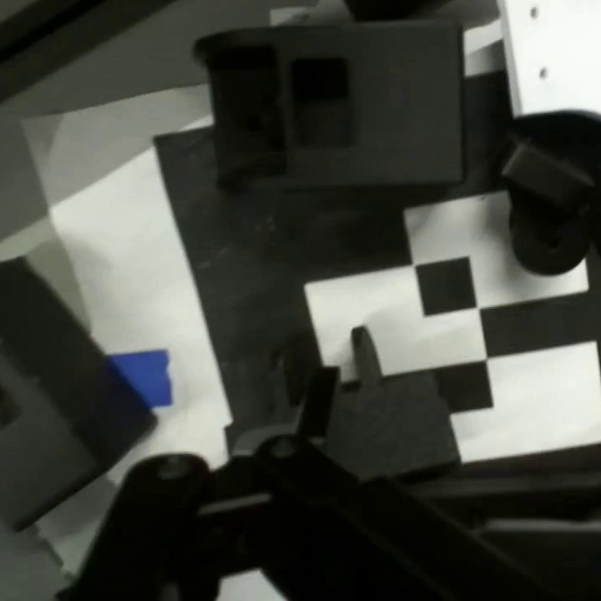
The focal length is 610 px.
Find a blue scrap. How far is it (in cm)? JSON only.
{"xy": [143, 376], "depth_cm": 24.3}
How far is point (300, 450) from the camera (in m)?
0.115
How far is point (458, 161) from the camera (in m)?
0.174
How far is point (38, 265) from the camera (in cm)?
23.4
